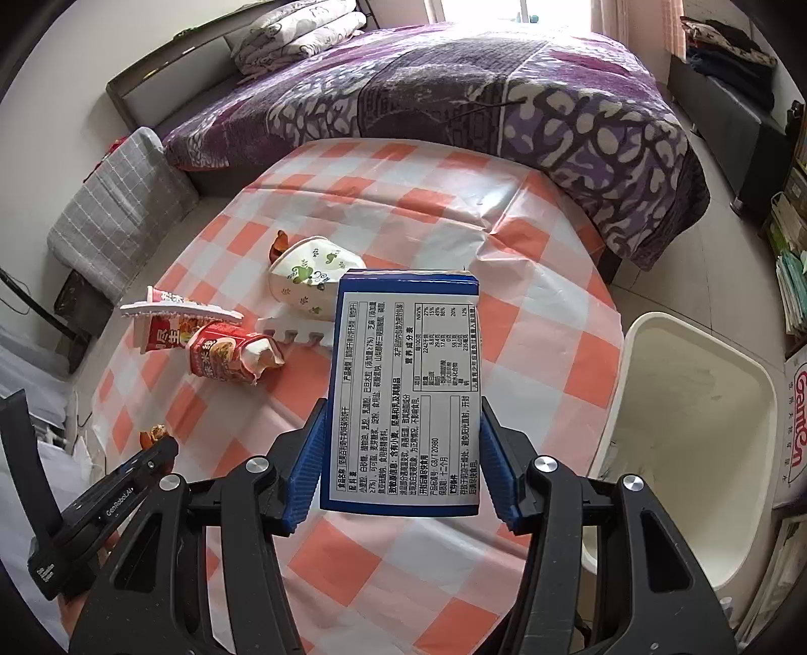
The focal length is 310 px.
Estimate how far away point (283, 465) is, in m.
0.08
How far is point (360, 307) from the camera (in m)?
0.12
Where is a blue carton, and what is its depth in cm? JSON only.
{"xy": [404, 393], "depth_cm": 10.6}
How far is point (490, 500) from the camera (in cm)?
17.9
